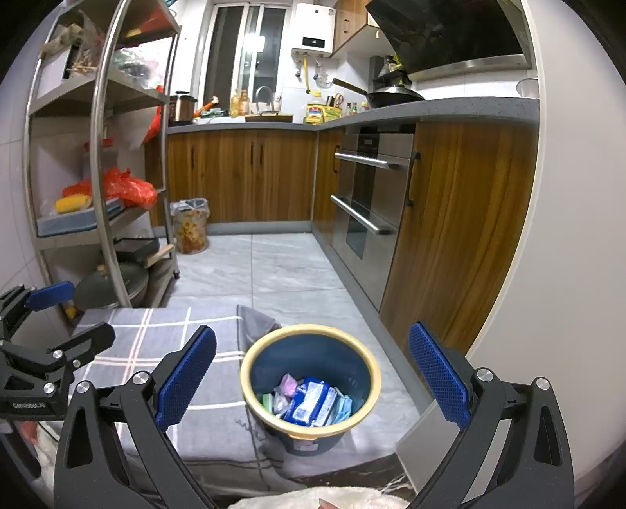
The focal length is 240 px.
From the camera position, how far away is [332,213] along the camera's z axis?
4.238 ft

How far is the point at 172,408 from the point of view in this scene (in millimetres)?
62

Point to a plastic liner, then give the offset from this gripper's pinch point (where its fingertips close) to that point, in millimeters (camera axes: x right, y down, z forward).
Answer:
[190, 225], offset (-725, -232, 1146)

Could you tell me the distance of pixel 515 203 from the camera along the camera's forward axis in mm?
297

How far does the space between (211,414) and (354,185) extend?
94.0cm

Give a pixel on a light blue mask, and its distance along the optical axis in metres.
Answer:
[342, 407], 0.471 metres

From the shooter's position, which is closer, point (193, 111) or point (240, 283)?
point (240, 283)

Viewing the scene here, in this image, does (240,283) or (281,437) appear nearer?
(281,437)

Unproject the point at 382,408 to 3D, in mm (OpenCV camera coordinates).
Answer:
(199, 435, 583)

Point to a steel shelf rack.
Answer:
[98, 176]

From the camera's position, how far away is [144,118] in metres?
0.782

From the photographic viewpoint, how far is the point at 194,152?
4.385 ft

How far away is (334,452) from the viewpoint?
0.459 meters

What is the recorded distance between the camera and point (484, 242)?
0.380 metres

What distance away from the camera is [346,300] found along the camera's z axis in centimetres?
107.0

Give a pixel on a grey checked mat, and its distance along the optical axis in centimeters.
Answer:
(157, 345), 44.4 centimeters

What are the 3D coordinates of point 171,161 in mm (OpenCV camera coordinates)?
(-959, -656, 1320)

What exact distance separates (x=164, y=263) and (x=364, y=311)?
0.947 m

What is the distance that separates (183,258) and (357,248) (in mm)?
1010

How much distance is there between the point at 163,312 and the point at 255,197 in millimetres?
1185

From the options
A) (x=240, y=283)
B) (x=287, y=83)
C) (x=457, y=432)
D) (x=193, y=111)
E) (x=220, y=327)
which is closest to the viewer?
(x=457, y=432)

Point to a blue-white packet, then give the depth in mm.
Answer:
(313, 403), 476 mm

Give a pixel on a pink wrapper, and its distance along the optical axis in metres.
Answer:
(288, 386), 0.518 metres
